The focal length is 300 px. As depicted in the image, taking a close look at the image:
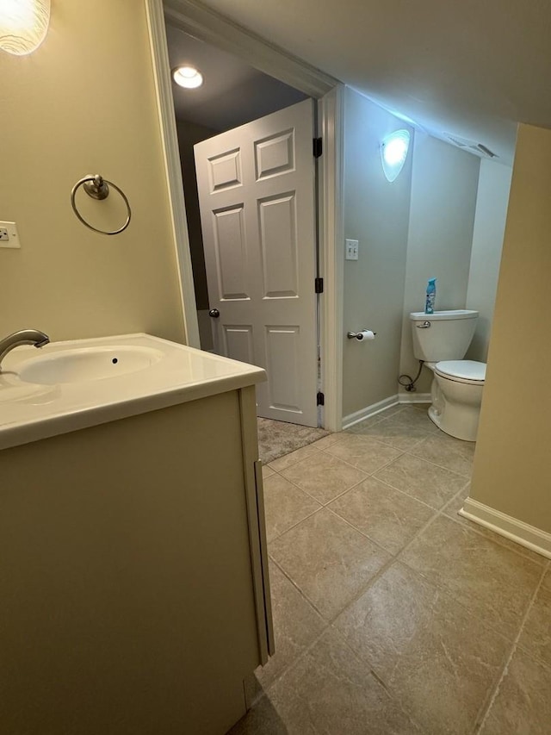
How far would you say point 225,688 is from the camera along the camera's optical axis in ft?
2.11

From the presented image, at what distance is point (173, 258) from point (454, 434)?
1906mm

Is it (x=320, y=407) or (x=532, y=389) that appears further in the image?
(x=320, y=407)

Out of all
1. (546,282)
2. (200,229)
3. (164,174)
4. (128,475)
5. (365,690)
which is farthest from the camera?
(200,229)

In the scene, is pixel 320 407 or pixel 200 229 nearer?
pixel 320 407

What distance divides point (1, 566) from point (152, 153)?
127 centimetres

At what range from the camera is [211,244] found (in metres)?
2.14

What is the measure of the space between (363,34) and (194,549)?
1.56m

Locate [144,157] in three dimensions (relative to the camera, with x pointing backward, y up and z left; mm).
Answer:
(-1086, 757, 473)

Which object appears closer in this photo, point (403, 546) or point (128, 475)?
point (128, 475)

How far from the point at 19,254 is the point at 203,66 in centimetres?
177

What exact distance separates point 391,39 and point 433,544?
172cm

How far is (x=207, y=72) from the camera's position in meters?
1.87

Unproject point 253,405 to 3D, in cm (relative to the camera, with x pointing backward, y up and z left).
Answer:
(-55, -7, 4)

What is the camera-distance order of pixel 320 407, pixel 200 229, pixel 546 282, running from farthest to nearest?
1. pixel 200 229
2. pixel 320 407
3. pixel 546 282

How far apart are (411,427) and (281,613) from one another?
149cm

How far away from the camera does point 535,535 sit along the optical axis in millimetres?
1102

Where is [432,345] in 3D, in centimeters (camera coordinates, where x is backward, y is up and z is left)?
(-215, 15, -112)

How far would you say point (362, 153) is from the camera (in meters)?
1.76

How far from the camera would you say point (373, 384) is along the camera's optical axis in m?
2.22

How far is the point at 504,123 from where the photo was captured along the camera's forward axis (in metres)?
1.05

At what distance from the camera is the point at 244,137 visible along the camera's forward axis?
5.90ft

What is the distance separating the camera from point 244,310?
6.89 ft
